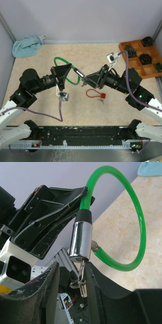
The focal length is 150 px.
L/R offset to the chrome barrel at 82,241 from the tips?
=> Right by 0.9 cm.
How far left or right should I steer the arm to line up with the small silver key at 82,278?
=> Right by 0.9 cm.
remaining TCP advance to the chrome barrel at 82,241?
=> 1.5 cm.
